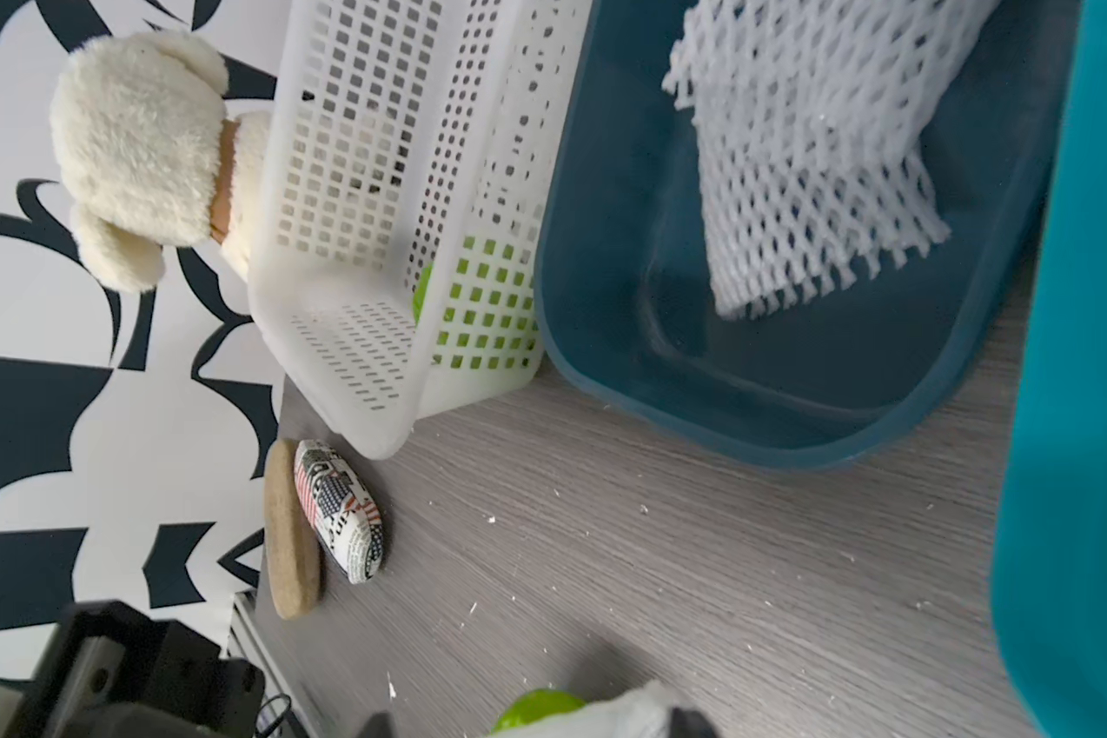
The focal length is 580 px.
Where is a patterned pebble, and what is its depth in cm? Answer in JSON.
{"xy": [341, 518], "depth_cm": 45.6}
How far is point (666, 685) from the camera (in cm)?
27.4
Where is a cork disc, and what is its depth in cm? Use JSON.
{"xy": [292, 542], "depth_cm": 54.1}
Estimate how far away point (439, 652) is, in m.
0.42
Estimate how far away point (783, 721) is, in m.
0.23
